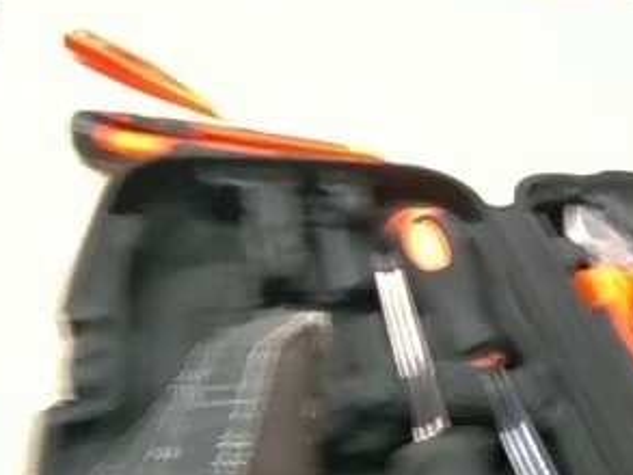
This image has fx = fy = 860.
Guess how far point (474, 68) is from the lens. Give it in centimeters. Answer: roughly 54.6 cm
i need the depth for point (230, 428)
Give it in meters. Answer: roughly 0.073 m
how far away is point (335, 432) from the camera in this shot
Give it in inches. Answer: roughly 8.7 in
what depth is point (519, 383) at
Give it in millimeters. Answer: roughly 235 mm
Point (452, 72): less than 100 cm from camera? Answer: yes
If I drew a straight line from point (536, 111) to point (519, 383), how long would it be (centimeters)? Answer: roughly 29.2 cm
